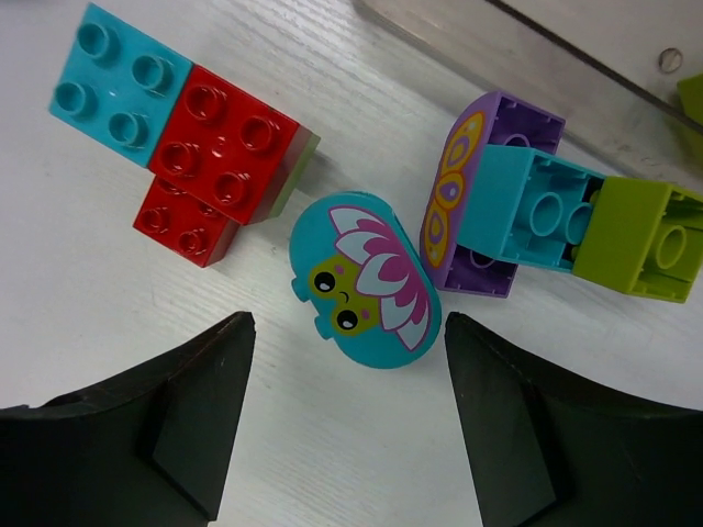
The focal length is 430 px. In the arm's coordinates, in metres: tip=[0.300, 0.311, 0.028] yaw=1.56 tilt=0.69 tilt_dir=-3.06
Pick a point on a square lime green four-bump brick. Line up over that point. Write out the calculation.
Square lime green four-bump brick: at (640, 249)
Spot straight below the gripper: (347, 322)
Error right in the image ≈ 0.082 m
Error up in the image ≈ 0.028 m
Image right, in the arm's axes = (cos(yaw), sin(yaw)) = (cos(1.56), sin(1.56)) = (0.011, 1.000)
Image up, in the arm's axes = (-sin(yaw), cos(yaw)) = (-1.000, 0.011)
Move = error right × image right + error up × image up = 0.082 × (0.011, 1.000) + 0.028 × (-1.000, 0.011) = (-0.027, 0.082) m
New position = tip + move = (0.300, 0.311) + (-0.027, 0.082) = (0.273, 0.393) m
Length of the move = √((-0.027)² + 0.082²) = 0.086 m
Lined up before the move (within 0.02 m)? 0.086 ≥ 0.02, so no
